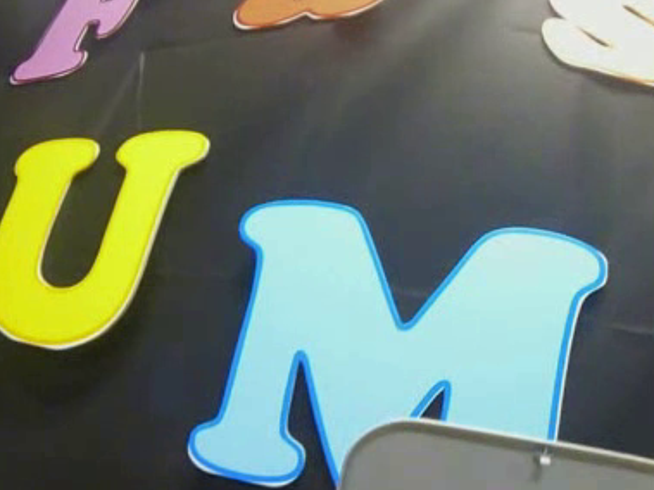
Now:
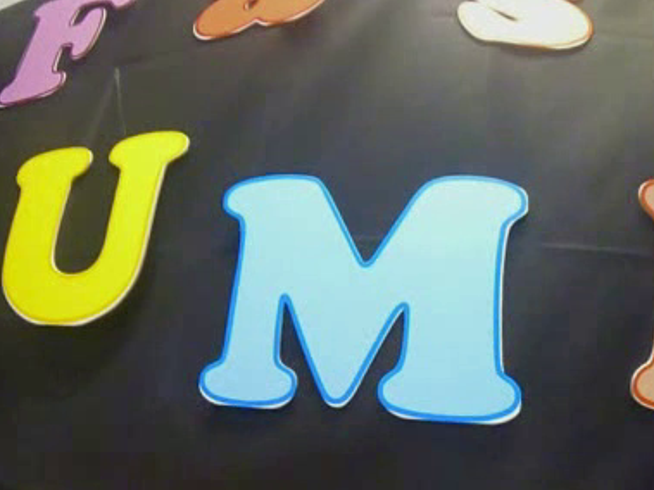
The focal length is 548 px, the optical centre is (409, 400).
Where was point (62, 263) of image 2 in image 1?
[50, 272]
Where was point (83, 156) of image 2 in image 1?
[89, 149]
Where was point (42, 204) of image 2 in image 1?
[37, 199]
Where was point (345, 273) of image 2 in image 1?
[379, 334]
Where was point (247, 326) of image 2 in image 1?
[252, 383]
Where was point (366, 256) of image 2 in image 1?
[406, 316]
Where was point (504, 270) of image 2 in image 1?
[570, 353]
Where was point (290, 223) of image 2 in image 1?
[318, 262]
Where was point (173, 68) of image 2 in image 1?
[205, 58]
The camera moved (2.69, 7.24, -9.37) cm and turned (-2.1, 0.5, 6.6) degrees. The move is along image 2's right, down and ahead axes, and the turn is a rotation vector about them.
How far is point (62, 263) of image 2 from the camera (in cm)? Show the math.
Same point in image 1: (50, 272)
Lens distortion: too large to triangulate
Depth ≈ 60.2 cm
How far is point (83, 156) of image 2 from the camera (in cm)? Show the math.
Same point in image 1: (89, 149)
Lens distortion: too large to triangulate
Depth ≈ 59.4 cm
